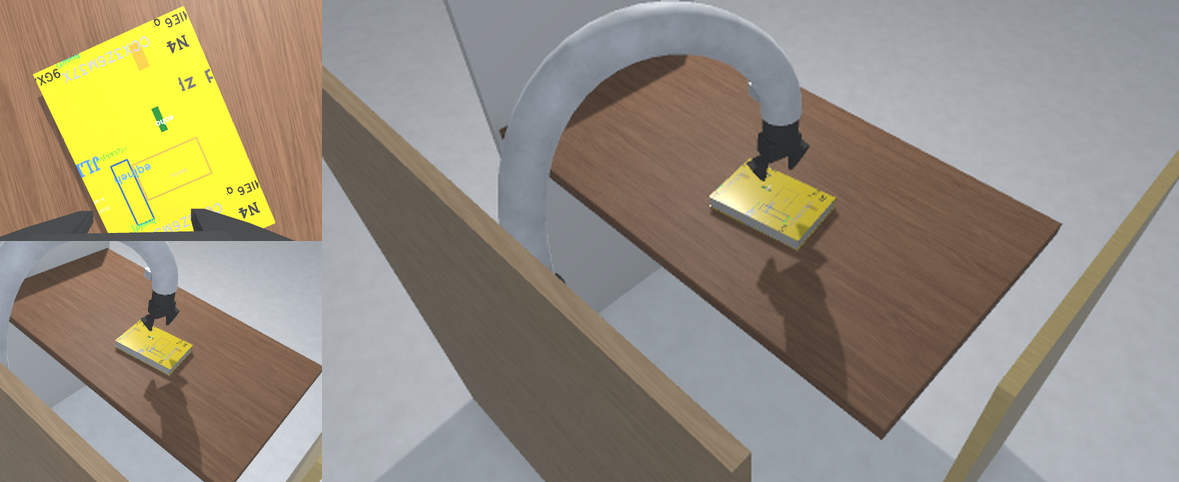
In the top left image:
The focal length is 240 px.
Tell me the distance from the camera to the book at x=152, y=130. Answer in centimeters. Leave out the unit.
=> 19.7
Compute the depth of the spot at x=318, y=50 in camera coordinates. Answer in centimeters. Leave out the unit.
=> 21.7
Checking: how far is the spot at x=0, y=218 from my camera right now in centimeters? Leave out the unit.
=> 22.9
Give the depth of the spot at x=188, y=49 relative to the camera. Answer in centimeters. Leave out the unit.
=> 19.2
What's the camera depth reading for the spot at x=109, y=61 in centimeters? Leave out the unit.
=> 19.3
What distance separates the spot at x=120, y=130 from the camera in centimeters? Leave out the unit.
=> 19.7
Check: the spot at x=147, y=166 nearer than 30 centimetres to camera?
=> yes
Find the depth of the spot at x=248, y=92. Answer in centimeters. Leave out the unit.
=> 22.0
